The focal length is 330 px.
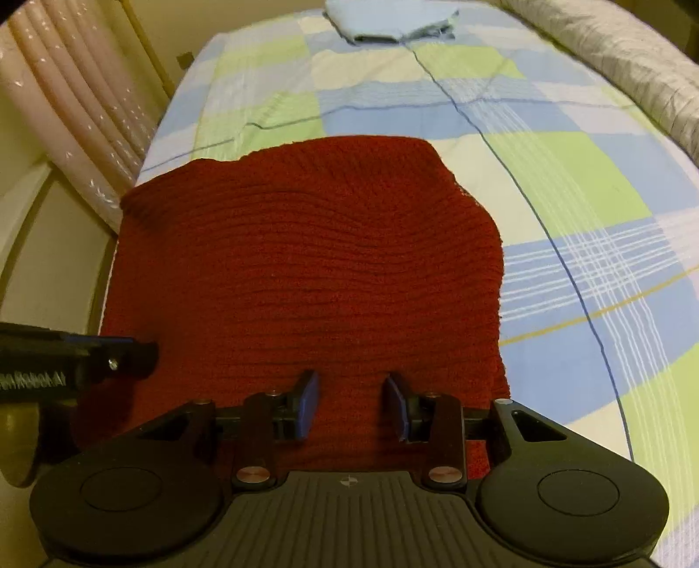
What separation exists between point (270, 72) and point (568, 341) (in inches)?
20.59

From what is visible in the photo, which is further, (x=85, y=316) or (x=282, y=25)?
(x=85, y=316)

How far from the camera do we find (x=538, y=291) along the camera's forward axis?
205 mm

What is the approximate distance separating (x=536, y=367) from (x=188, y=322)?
0.215 meters

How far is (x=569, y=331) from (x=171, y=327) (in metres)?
0.258

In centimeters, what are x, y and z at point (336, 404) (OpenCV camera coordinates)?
(-0.6, 4.3, 13.8)

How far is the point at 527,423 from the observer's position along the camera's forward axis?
78 mm

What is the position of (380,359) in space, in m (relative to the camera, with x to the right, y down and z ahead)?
(0.014, 0.026, 0.155)

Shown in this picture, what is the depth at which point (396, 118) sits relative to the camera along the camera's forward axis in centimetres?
30.2

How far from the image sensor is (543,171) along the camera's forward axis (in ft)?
0.834

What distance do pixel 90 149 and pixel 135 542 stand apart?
121.6 cm

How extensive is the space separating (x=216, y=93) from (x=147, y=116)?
100.3 cm

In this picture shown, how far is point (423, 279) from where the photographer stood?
0.178 meters

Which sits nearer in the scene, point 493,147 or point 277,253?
point 277,253

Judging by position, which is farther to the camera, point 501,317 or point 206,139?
point 206,139

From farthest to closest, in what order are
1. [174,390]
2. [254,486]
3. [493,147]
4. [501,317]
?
1. [493,147]
2. [501,317]
3. [174,390]
4. [254,486]

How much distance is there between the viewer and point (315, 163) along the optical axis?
0.213 metres

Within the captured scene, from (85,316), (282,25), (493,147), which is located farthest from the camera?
(85,316)

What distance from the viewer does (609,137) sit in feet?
0.931

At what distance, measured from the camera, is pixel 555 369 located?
180 millimetres

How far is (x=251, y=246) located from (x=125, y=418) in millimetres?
133

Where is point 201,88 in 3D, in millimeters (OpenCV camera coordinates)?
(-244, -351, 412)

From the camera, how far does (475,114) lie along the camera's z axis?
295mm
